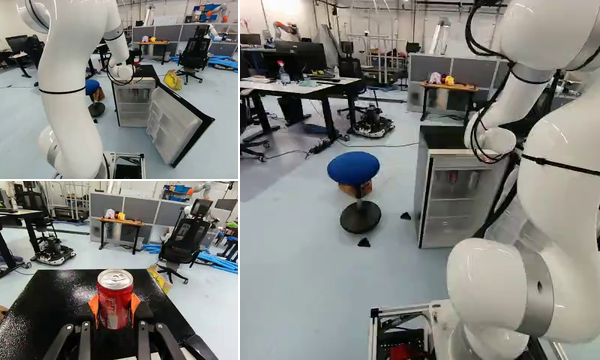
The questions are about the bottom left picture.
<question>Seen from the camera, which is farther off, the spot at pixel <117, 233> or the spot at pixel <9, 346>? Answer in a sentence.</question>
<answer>The spot at pixel <117, 233> sits farther back.</answer>
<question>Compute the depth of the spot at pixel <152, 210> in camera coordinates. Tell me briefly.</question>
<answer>2.63 meters, roughly.</answer>
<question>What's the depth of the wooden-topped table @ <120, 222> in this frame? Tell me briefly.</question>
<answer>Looks like 2.42 meters.</answer>
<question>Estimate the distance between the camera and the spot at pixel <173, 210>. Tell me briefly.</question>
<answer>About 2.62 meters from the camera.</answer>
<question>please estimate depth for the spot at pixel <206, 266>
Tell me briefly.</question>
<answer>Roughly 2.69 meters from the viewpoint.</answer>
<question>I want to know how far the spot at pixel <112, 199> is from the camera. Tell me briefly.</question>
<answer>About 2.64 meters.</answer>
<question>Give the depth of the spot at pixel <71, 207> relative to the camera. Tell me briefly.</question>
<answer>About 4.72 meters.</answer>
